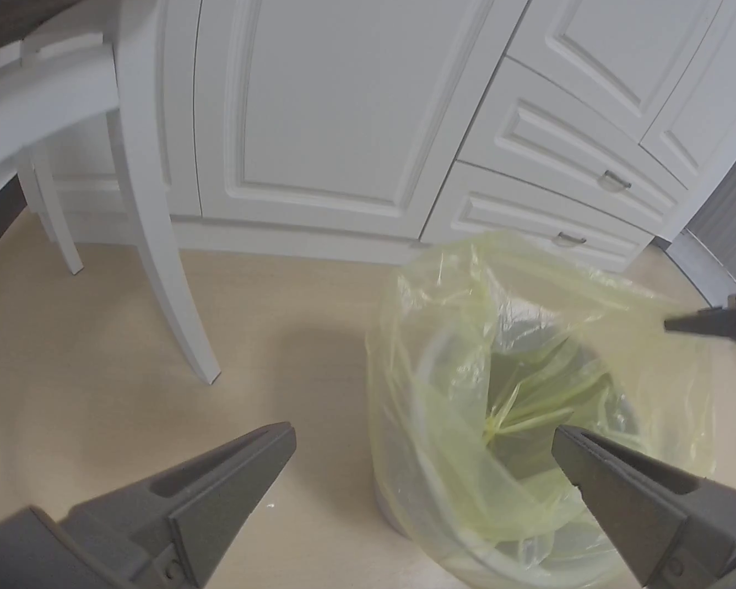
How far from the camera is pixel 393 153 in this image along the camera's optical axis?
1.371ft

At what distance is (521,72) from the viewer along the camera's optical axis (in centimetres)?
31.3

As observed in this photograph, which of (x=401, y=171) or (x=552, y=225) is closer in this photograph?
(x=401, y=171)

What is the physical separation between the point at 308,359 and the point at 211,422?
163 millimetres

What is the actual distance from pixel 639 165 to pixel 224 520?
82.4 cm

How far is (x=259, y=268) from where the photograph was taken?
533 mm

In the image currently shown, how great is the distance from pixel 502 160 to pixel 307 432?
526 millimetres

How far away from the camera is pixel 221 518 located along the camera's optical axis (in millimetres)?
59

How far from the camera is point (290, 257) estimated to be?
0.569 m

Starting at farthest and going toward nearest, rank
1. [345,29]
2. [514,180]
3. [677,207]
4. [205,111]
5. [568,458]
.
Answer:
[677,207] → [514,180] → [205,111] → [345,29] → [568,458]

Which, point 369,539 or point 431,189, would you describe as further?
point 431,189

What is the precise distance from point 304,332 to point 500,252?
1.157ft

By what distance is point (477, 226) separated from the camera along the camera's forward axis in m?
0.547

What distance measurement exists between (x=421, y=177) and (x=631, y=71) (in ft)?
1.462

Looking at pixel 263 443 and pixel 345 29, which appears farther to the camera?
pixel 345 29

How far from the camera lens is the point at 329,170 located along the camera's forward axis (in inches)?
17.05

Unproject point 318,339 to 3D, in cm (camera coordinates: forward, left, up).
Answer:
(46.1, 8.0, -7.2)

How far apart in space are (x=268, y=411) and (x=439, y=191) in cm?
44.4

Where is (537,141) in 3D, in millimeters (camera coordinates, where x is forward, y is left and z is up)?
(401, -285, 270)

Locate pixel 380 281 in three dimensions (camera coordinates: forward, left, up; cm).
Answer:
(58.2, -2.4, 2.7)

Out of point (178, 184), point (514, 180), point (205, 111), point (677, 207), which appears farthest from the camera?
point (677, 207)

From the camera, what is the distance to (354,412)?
39.1cm

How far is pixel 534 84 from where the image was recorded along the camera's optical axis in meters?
0.324
